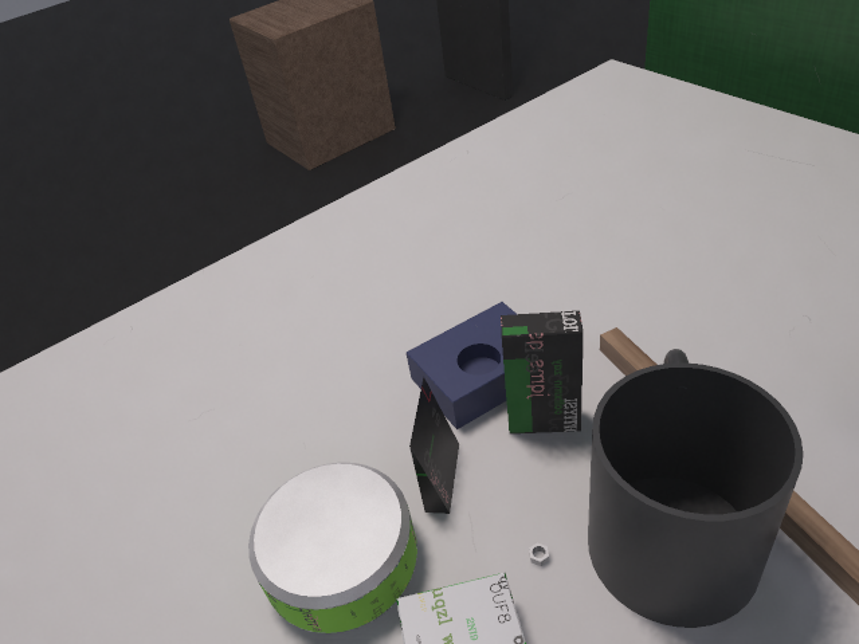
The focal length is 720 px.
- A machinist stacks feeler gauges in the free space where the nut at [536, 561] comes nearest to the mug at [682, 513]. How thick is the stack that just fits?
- 21 mm
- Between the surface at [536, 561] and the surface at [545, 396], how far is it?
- 93 mm
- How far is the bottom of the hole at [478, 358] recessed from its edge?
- 13 mm
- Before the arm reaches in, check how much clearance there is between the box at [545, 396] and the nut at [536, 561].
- 77 mm
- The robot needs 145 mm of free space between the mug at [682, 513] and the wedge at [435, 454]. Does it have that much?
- nope
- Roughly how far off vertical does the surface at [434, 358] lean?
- 90°
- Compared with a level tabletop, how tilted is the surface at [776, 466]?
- 90°
